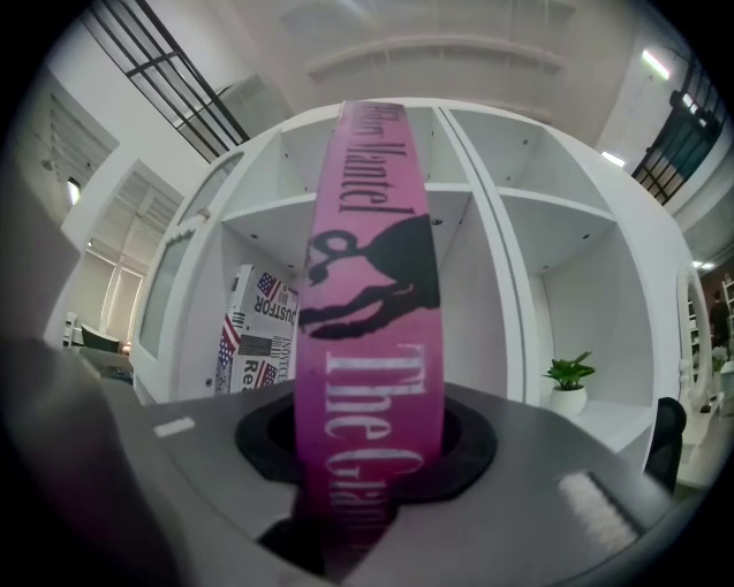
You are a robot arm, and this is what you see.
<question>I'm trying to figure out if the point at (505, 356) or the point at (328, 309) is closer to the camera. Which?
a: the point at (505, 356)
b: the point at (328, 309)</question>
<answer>b: the point at (328, 309)</answer>
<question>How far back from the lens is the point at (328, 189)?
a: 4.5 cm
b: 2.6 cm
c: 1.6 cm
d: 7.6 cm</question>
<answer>d: 7.6 cm</answer>
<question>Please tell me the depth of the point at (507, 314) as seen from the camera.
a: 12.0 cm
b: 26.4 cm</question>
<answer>a: 12.0 cm</answer>
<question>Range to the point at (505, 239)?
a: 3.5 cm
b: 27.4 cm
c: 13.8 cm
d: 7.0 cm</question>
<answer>c: 13.8 cm</answer>
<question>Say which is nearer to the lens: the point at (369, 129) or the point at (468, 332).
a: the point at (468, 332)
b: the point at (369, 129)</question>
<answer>b: the point at (369, 129)</answer>
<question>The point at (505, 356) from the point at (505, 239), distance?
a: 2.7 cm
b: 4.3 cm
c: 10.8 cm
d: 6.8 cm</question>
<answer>c: 10.8 cm</answer>
